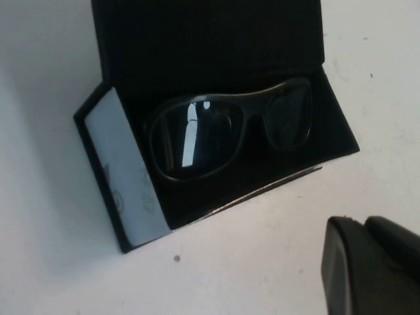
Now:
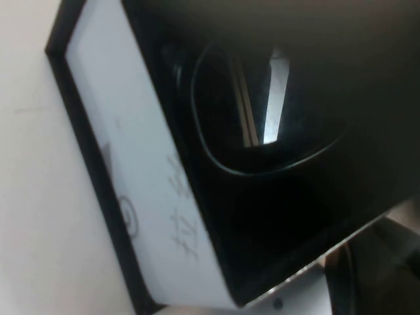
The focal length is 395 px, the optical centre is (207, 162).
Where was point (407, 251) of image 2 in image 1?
on the gripper
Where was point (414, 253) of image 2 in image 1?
on the gripper
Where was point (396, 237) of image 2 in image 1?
on the gripper
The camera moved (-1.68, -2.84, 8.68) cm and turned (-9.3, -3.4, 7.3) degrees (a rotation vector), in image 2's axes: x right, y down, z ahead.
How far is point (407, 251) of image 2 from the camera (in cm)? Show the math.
Same point in image 1: it moves with the camera, so can't triangulate
Depth by eye: about 8.9 cm
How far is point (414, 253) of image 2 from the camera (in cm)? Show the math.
Same point in image 1: it moves with the camera, so can't triangulate
Depth by eye: about 8.6 cm
